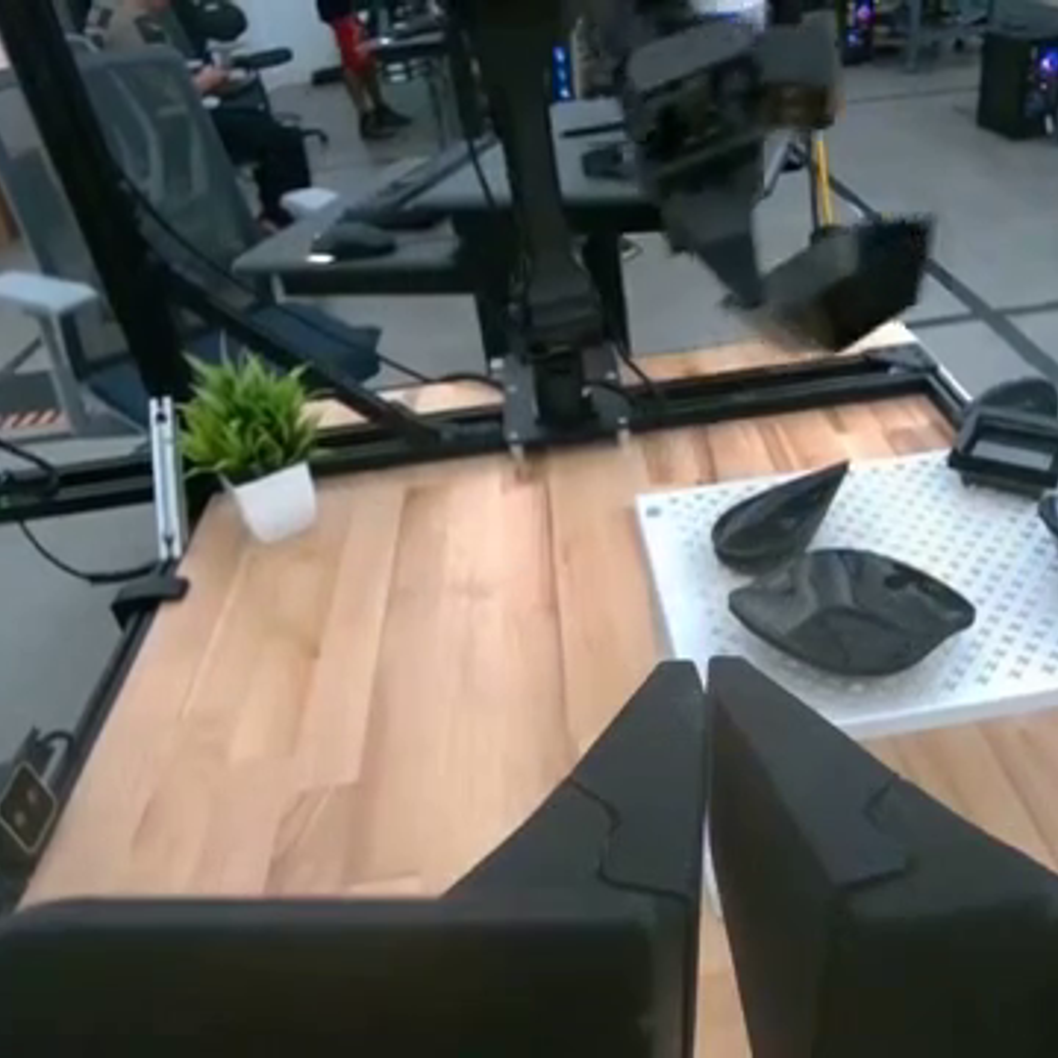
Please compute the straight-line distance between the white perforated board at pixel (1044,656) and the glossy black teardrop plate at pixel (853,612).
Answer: ~9.3 centimeters
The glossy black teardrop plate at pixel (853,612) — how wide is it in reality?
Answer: ~8.8 centimeters
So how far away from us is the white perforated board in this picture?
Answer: ~44.6 centimeters
